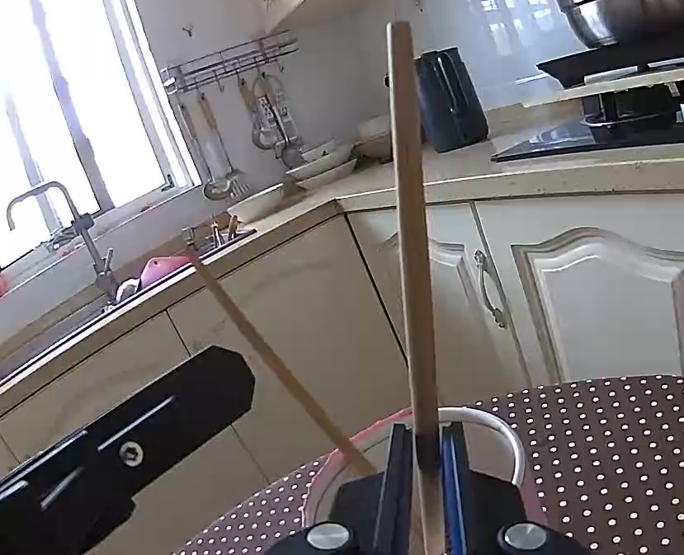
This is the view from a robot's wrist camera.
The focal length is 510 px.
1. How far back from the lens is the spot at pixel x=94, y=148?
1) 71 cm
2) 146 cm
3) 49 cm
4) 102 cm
2)
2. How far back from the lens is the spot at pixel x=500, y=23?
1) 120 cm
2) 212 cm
1)
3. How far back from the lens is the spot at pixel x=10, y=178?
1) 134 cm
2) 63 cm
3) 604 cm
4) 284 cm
1)
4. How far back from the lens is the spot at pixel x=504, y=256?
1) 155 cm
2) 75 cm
2)
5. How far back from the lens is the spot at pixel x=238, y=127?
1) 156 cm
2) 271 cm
1)
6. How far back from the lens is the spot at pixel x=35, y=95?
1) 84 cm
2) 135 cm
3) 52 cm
2)
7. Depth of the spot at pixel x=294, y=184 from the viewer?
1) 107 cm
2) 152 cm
2)
